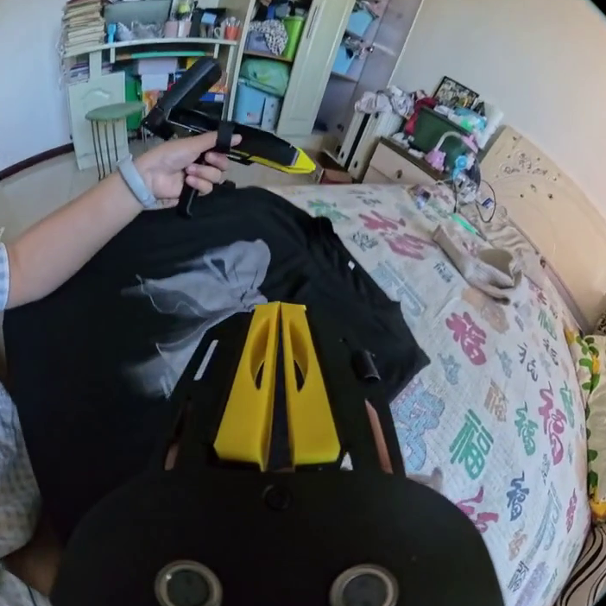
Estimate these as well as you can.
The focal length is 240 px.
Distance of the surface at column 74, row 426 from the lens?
0.213 m
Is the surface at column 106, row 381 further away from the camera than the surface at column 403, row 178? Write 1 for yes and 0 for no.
0
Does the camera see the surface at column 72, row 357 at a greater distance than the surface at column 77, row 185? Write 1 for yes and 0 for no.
0
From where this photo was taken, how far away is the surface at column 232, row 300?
0.422 m
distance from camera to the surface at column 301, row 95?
2.106 m
